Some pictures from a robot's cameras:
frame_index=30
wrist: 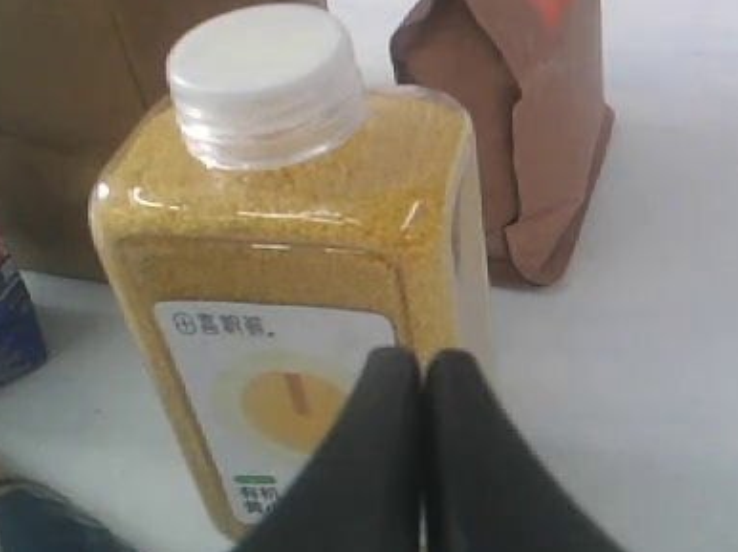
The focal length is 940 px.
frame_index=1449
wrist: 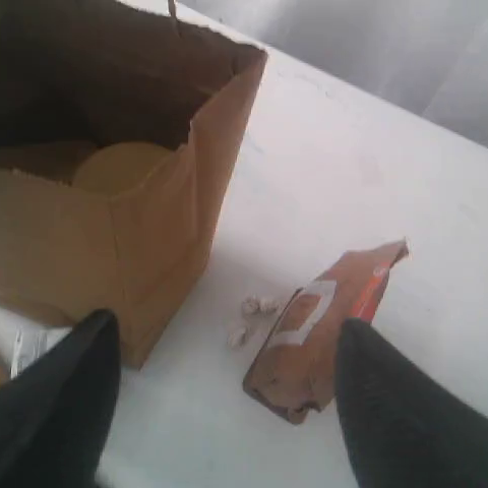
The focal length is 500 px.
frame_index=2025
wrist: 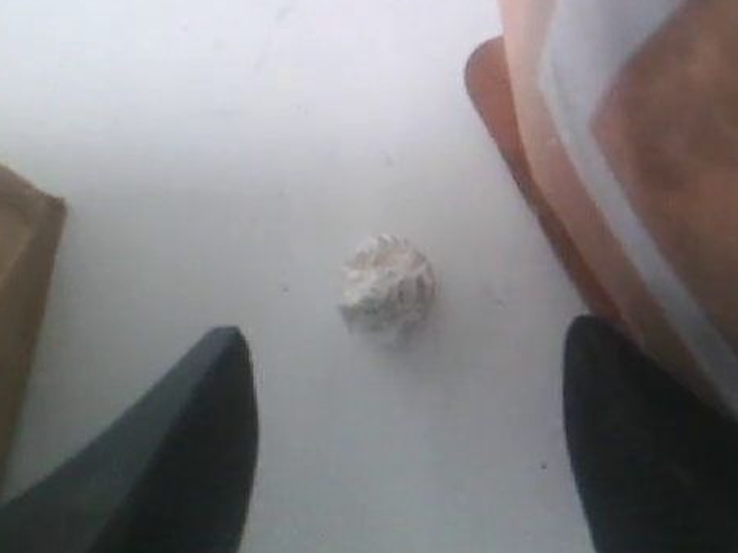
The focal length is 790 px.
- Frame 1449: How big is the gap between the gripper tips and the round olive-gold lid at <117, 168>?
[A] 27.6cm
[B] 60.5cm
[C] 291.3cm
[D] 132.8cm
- A
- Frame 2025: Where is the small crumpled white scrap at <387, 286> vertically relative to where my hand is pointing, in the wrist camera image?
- up: 0.2cm
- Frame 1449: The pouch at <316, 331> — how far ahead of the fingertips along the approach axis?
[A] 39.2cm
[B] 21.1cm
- B
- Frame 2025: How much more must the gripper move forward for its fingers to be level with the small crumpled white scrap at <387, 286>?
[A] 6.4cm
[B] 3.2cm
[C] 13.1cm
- B
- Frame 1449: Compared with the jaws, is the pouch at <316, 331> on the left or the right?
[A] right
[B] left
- A
